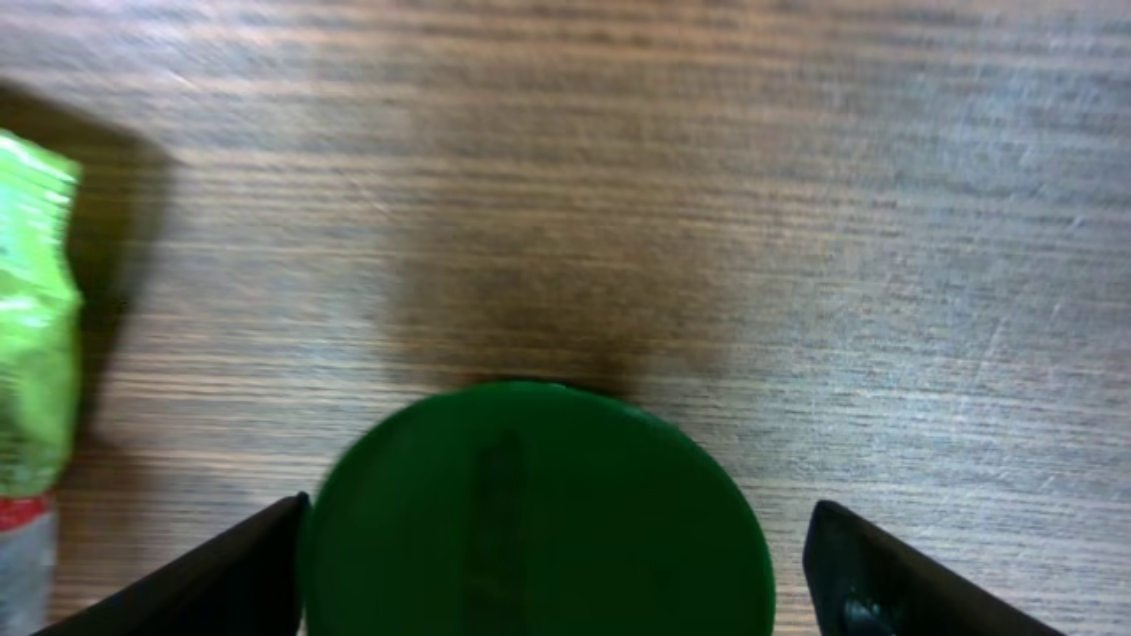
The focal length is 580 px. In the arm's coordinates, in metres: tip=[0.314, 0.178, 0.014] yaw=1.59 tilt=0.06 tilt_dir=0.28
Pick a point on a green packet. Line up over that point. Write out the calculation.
Green packet: pixel (41, 301)
Where the gripper would land: (558, 526)
Gap right in the image: about -0.085 m
Gap up in the image: about 0.034 m
Image right, in the arm's axes = (cos(yaw), sin(yaw)) = (cos(1.59), sin(1.59)) = (-0.019, 1.000)
Image up, in the arm's axes = (-sin(yaw), cos(yaw)) = (-1.000, -0.019)
Move = gap right * image right + gap up * image up = -0.085 * (-0.019, 1.000) + 0.034 * (-1.000, -0.019) = (-0.032, -0.086) m
Target = tip + move = (0.314, 0.178) + (-0.032, -0.086) = (0.282, 0.092) m
Distance to move = sqrt((-0.032)^2 + (-0.086)^2) = 0.092 m
Already lined up (within 0.02 m)? 0.092 >= 0.02, so no
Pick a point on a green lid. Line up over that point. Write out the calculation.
Green lid: pixel (527, 513)
Where the gripper would land: (558, 526)
Gap right in the image: about -0.005 m
Gap up in the image: about 0.010 m
Image right, in the arm's axes = (cos(yaw), sin(yaw)) = (cos(1.59), sin(1.59)) = (-0.019, 1.000)
Image up, in the arm's axes = (-sin(yaw), cos(yaw)) = (-1.000, -0.019)
Move = gap right * image right + gap up * image up = -0.005 * (-0.019, 1.000) + 0.010 * (-1.000, -0.019) = (-0.010, -0.005) m
Target = tip + move = (0.314, 0.178) + (-0.010, -0.005) = (0.304, 0.173) m
Distance to move = sqrt((-0.010)^2 + (-0.005)^2) = 0.011 m
Already lined up (within 0.02 m)? 0.011 < 0.02, so yes
